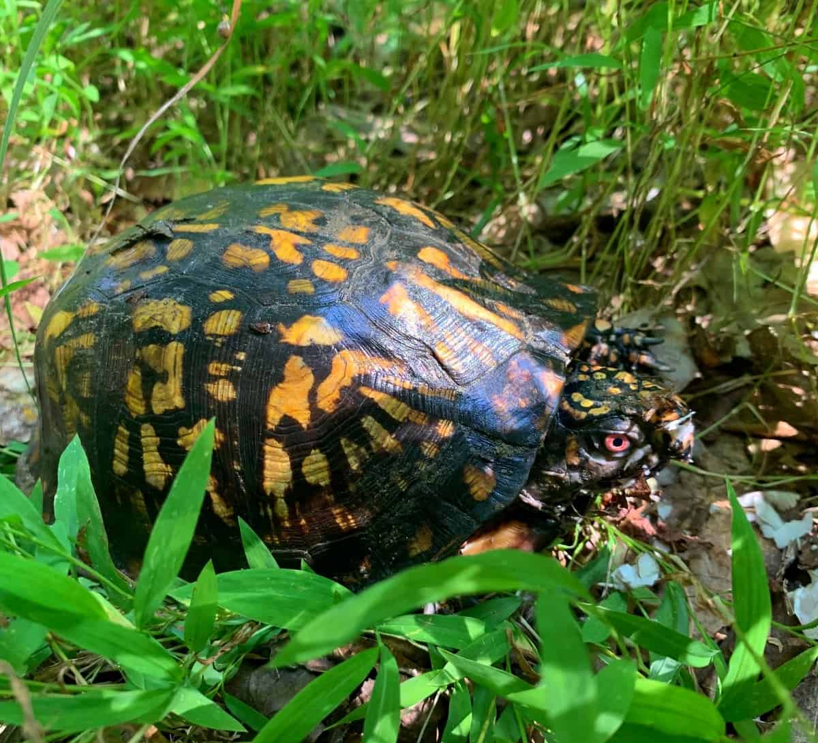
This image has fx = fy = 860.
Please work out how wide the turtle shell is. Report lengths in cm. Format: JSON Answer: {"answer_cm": 10.3}
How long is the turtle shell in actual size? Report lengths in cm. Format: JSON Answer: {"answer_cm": 14.5}
